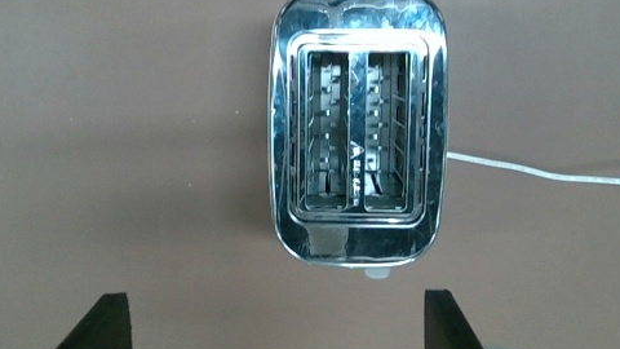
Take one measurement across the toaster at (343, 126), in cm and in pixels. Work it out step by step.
Real size ≈ 15.3 cm
Opposite edges: (269, 126), (446, 126)
Apparent size = 446 − 269 = 177 px
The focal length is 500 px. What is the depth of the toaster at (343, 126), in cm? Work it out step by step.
Distance = focal length × real size ÷ apparent size = 500 × 15.3 ÷ 177 = 43.2 cm
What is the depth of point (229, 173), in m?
0.625
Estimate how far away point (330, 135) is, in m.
0.510
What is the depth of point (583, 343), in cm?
62.8
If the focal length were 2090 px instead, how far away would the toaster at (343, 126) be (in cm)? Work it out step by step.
Distance = focal length × real size ÷ apparent size = 2090 × 15.3 ÷ 177 = 180.7 cm
